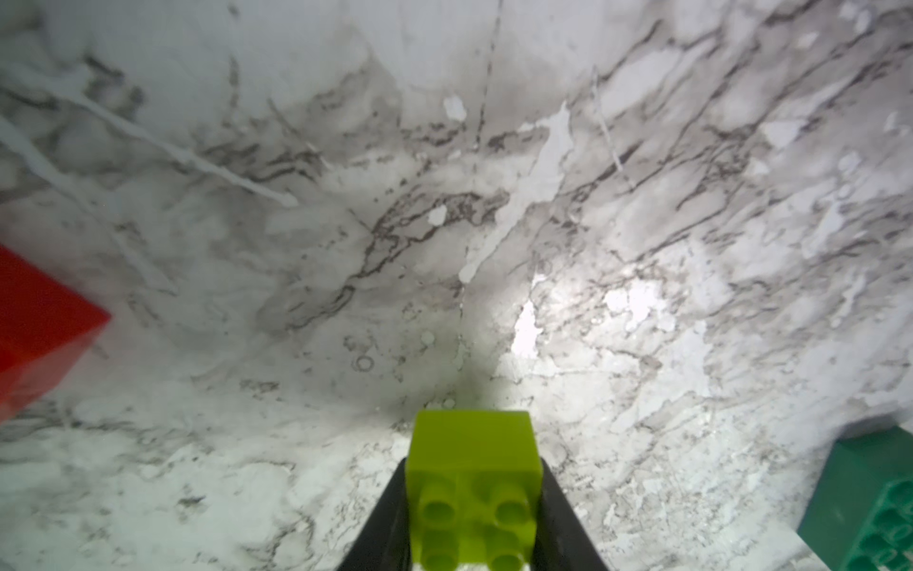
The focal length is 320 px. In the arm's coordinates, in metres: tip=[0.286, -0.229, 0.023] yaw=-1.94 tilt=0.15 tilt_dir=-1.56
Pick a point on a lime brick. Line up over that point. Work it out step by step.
Lime brick: pixel (473, 465)
Going straight down, the gripper lands at: (466, 472)
Error right in the image ≈ 0.000 m
Error up in the image ≈ 0.020 m
Image right, in the arm's axes = (cos(yaw), sin(yaw)) = (cos(-1.94), sin(-1.94)) = (-0.361, -0.933)
Image up, in the arm's axes = (-sin(yaw), cos(yaw)) = (0.933, -0.361)
Move = error right · image right + error up · image up = 0.000 · (-0.361, -0.933) + 0.020 · (0.933, -0.361) = (0.019, -0.007) m
New position = tip + move = (0.286, -0.229) + (0.019, -0.007) = (0.305, -0.236) m
Length of the move = √(0.019² + (-0.007)²) = 0.02025 m
Lined up before moving (within 0.02 m)? 0.02025 ≥ 0.02, so no
